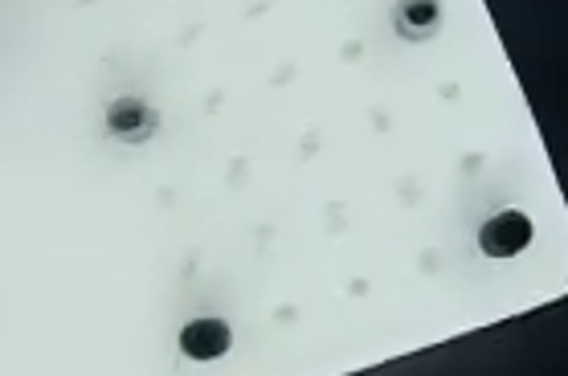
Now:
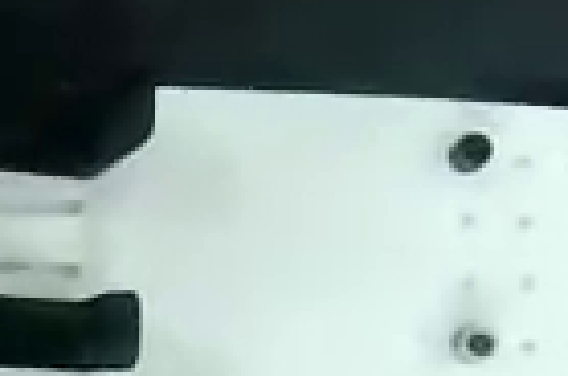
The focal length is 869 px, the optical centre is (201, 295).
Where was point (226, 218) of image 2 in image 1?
out of view
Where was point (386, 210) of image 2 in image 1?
out of view
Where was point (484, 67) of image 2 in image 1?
out of view
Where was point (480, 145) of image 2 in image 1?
out of view
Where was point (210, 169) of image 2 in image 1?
out of view
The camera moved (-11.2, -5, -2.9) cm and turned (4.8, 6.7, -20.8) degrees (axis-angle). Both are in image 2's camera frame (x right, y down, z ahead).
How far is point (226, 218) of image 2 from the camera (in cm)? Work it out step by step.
Match in image 1: out of view, so can't triangulate
Depth ≈ 26.1 cm
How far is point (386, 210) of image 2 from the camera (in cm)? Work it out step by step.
Match in image 1: out of view, so can't triangulate
Depth ≈ 26.2 cm
